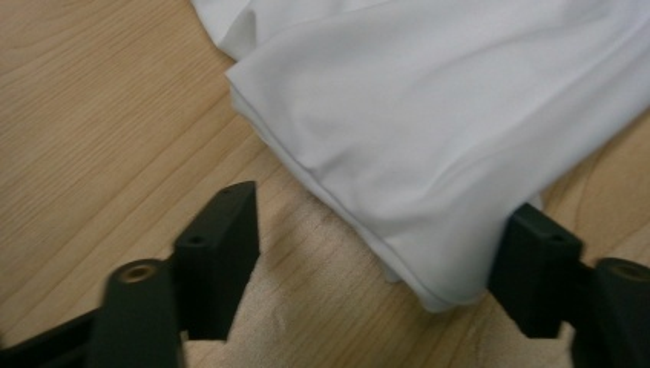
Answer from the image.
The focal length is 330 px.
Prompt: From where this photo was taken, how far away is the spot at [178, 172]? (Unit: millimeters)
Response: 129

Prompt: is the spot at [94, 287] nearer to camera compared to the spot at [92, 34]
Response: yes

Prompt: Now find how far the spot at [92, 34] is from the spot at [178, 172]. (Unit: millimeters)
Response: 88

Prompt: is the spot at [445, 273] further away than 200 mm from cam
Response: no

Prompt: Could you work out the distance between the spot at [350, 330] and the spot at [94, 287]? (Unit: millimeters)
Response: 94

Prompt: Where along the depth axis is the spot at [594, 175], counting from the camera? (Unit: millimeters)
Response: 112

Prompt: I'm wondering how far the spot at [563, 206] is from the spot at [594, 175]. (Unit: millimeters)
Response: 16

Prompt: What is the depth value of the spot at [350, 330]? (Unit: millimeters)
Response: 106

